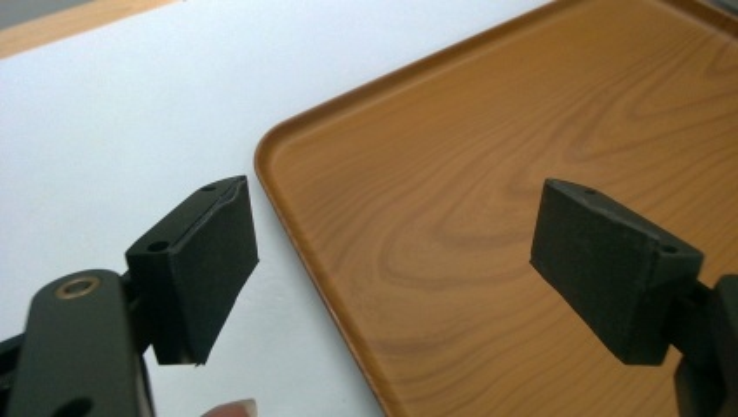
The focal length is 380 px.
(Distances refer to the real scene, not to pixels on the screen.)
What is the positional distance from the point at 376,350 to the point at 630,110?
23.9 centimetres

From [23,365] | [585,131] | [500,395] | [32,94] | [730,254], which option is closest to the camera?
[23,365]

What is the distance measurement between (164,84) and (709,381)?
357 mm

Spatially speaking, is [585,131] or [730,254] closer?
[730,254]

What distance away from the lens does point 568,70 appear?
28.6 centimetres

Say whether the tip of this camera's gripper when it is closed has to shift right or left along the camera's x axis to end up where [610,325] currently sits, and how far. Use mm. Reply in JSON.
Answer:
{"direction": "right", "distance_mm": 48}

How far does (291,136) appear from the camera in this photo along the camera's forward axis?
0.265 m

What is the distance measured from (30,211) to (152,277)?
25.6 centimetres

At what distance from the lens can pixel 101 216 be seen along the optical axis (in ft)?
0.802

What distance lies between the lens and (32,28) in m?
0.388

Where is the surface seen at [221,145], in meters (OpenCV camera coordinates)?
(-0.106, -0.046, 0.271)

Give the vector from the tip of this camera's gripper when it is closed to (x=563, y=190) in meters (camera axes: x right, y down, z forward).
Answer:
(0.045, 0.000, -0.011)

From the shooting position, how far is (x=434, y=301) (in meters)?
0.202

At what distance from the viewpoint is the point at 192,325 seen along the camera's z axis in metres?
0.076

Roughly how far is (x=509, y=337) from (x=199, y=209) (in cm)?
16.5

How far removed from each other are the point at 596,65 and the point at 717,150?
0.100 m

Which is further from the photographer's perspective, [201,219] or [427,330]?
[427,330]

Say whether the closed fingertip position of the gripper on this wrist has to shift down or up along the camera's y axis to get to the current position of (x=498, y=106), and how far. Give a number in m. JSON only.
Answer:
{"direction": "up", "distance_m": 0.069}

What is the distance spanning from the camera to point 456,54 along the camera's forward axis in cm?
29.7

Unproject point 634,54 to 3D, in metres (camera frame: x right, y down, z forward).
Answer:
(0.206, -0.120, 0.291)

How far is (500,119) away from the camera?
0.869ft

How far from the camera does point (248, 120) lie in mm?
281

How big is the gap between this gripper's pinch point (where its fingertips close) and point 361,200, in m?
0.130

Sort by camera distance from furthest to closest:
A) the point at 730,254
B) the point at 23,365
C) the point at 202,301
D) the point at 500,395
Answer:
the point at 730,254, the point at 500,395, the point at 202,301, the point at 23,365

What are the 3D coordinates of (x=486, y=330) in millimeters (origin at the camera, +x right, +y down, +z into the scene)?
(60, 63, 193)

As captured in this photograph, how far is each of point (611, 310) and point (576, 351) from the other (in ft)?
0.414

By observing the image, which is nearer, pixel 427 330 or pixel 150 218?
pixel 427 330
